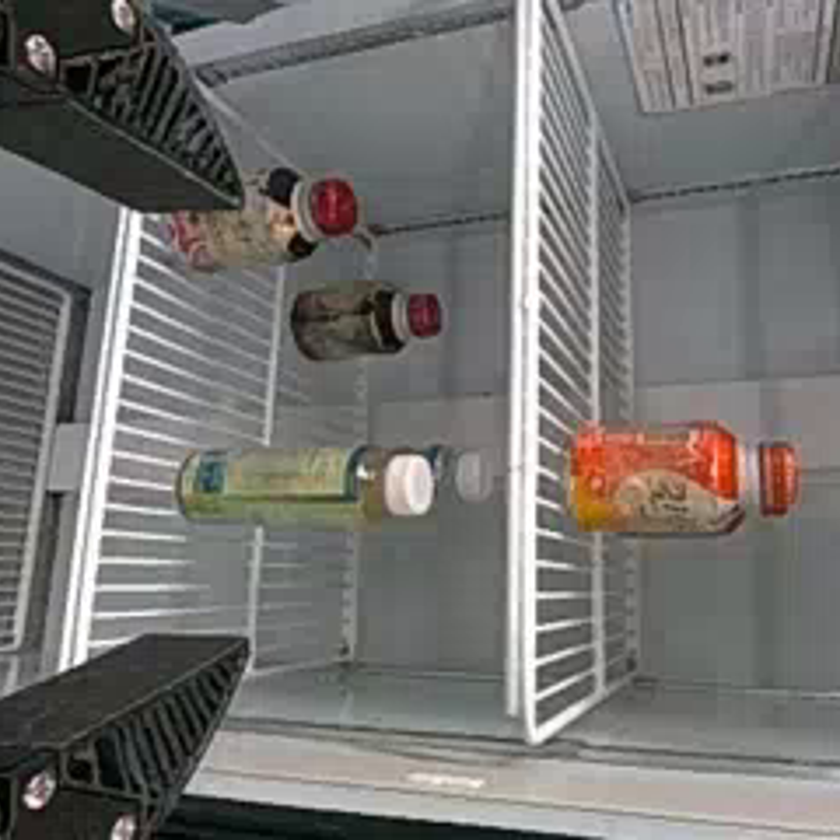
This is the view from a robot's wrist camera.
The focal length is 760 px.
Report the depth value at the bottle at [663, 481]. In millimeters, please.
431 mm
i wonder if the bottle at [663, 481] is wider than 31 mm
Yes
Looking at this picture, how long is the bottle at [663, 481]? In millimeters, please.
129 mm
